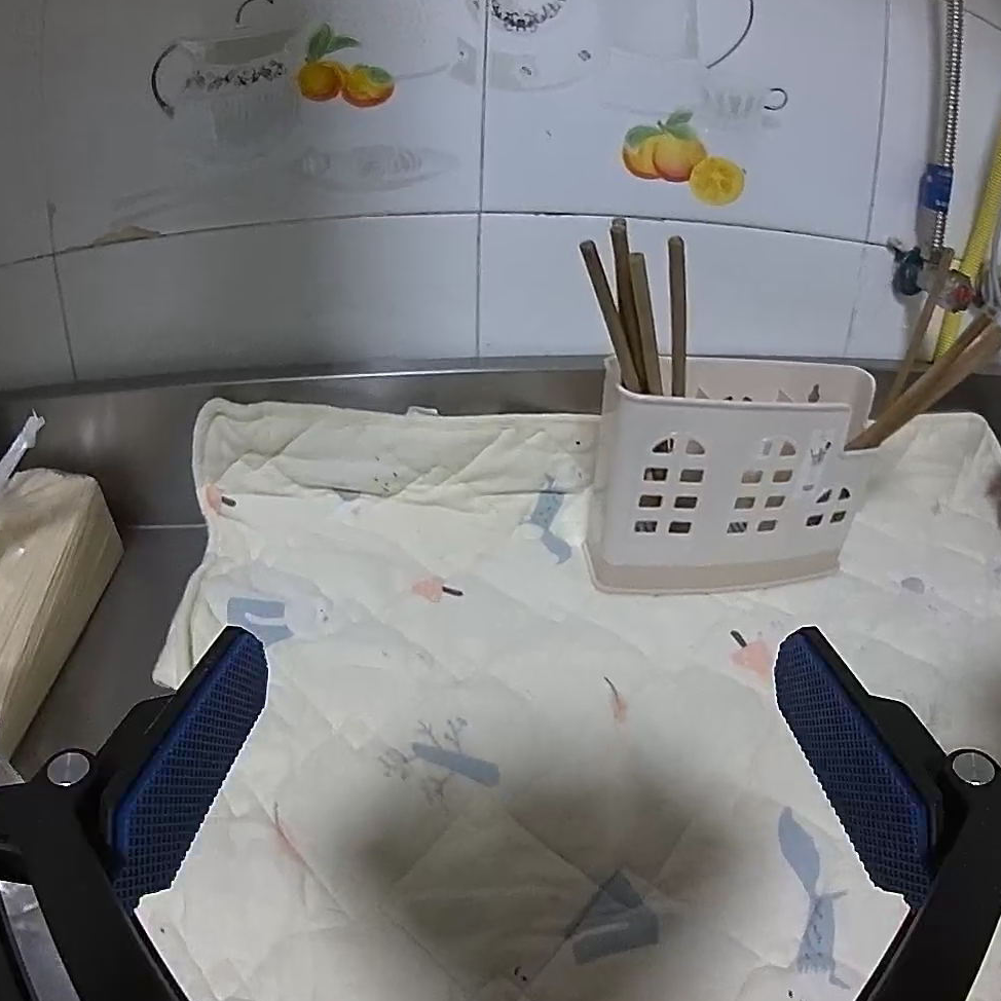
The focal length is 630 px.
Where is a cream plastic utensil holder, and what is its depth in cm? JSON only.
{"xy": [734, 483], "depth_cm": 37.3}
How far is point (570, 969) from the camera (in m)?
0.19
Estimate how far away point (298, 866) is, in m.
0.23
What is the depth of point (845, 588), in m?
0.41
